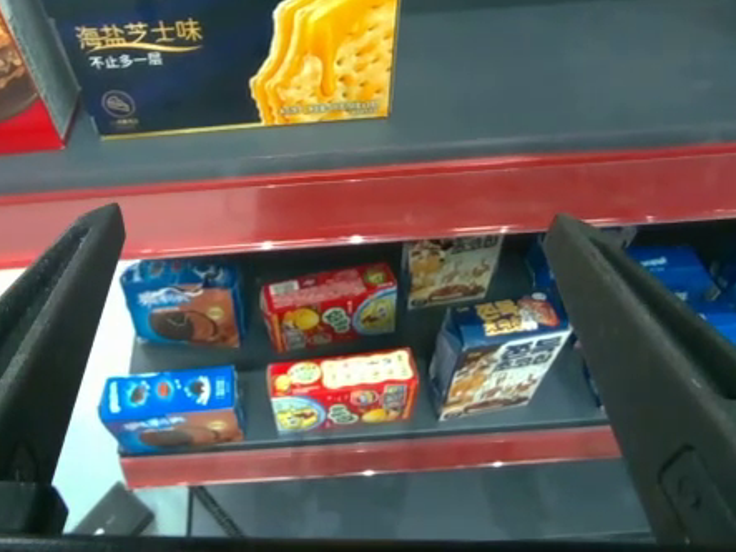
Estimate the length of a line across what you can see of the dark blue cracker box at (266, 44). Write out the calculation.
True span ≈ 15.0 cm
Edges: (62, 44), (394, 44)
Span in pixels = 394 − 62 = 332 px
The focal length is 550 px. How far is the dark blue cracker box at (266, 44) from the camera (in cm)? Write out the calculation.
Distance = focal length × true span ÷ span in pixels = 550 × 15.0 ÷ 332 = 24.8 cm
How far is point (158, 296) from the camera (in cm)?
55.6
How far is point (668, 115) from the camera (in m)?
0.284
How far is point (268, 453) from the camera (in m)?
0.555
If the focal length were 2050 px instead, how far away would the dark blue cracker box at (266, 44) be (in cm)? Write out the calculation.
Distance = focal length × true span ÷ span in pixels = 2050 × 15.0 ÷ 332 = 92.6 cm
